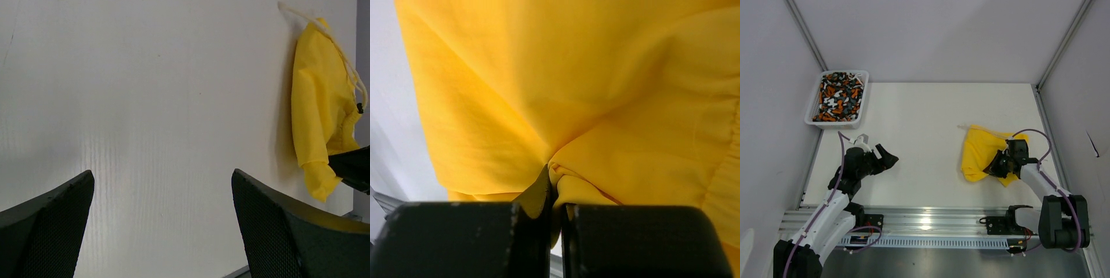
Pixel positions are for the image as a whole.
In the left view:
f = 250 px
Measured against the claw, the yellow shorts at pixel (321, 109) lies right.
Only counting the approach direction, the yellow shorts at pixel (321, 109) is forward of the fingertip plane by 22 centimeters.
